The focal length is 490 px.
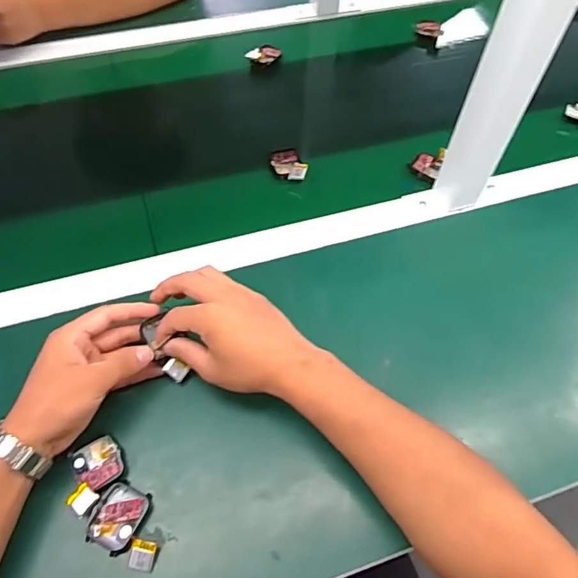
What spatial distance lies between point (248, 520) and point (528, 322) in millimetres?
350

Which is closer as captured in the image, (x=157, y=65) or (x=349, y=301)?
(x=349, y=301)

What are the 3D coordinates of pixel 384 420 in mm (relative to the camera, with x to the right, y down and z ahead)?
(72, 99, 370)

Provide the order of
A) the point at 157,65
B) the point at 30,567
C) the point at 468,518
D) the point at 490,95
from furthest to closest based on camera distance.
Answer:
the point at 157,65 > the point at 490,95 > the point at 30,567 > the point at 468,518

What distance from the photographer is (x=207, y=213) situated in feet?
1.89

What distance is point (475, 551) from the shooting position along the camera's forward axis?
331 mm

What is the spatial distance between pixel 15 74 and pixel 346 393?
74.8 centimetres

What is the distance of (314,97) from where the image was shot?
0.94m

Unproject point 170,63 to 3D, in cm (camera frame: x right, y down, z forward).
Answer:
(-24.3, -46.3, 100.0)

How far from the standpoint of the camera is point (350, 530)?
0.39 metres

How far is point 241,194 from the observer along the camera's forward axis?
59.1 centimetres

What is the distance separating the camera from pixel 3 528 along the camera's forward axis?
0.36 meters

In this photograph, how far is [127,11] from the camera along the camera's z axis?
765 mm

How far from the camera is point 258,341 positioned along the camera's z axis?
0.39m

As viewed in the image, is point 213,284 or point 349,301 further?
point 349,301

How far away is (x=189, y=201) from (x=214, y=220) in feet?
0.12

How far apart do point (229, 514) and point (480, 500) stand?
192mm

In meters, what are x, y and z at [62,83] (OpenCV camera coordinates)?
(-0.399, -0.362, 0.863)

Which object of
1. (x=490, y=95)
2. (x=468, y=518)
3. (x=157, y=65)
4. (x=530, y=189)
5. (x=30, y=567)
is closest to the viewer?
(x=468, y=518)

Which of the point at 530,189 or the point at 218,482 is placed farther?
the point at 530,189

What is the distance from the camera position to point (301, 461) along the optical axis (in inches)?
16.28

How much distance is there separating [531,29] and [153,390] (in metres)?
0.44

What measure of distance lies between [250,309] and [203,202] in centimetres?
22.6
